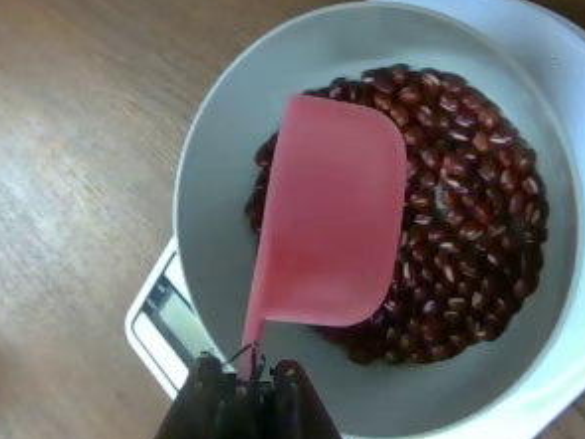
(1) Is the pink scoop located at (338, 167) nearer the camera than the bowl located at (391, 402), or is it the reverse?
Solution: pink scoop
(2) What width must the gripper clear to close on the pink scoop located at (338, 167)? (Unit: m) Leave out the unit.
Solution: 0.026
(3) Longest side of the pink scoop located at (338, 167) — how long? (Unit: m) Leave out the unit.
Solution: 0.042
